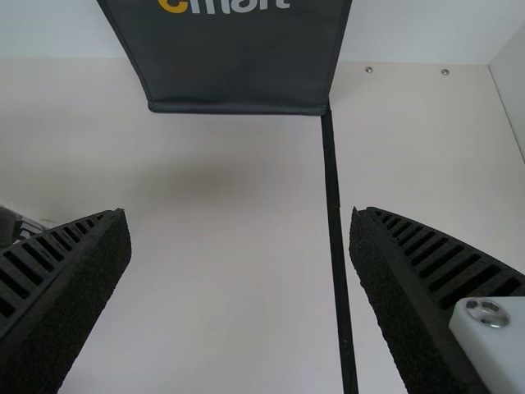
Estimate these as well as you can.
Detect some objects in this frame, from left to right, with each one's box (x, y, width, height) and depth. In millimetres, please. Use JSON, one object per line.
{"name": "black emart bag", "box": [98, 0, 253, 115], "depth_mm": 436}
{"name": "black strap", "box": [321, 104, 37, 290], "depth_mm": 416}

